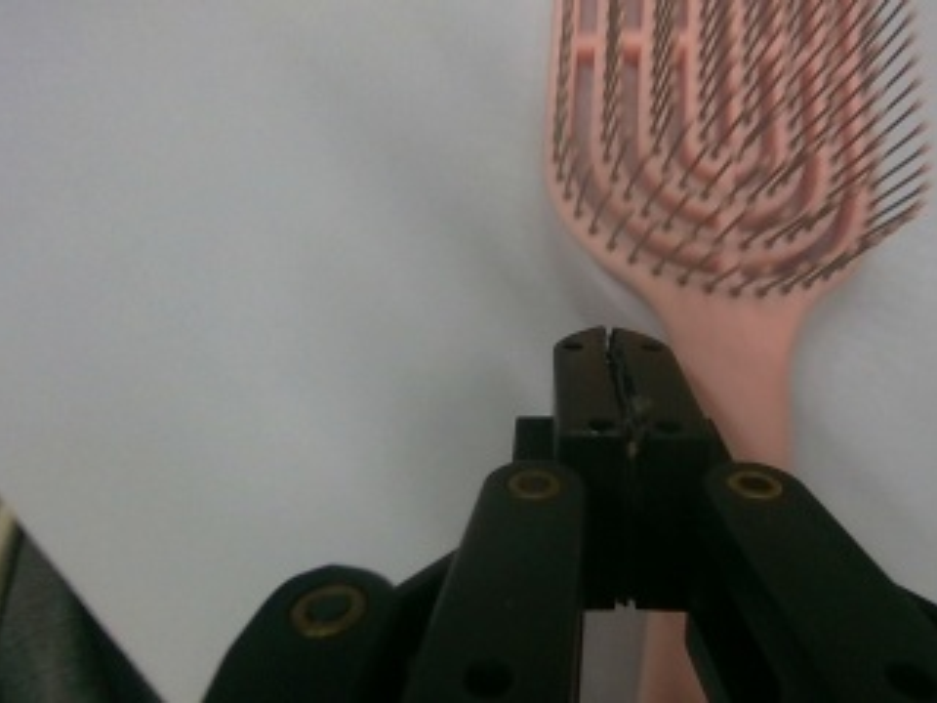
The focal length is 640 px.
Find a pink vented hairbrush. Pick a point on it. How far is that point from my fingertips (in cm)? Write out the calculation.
Where the fingertips would meet: pixel (594, 388), depth ≈ 11.2 cm
Pink vented hairbrush: pixel (736, 147), depth ≈ 13.0 cm
Ahead = object depth - fingertip depth = 13.0 - 11.2 = 1.8 cm
Right of the fingertips ≈ 3.1 cm
Down from the fingertips ≈ -4.8 cm
Total distance = √(ahead² + right² + down²) = √(1.8² + 3.1² + (-4.8)²) = 6.0 cm
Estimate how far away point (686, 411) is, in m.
0.080
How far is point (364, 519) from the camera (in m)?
0.123
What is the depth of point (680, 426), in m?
0.077
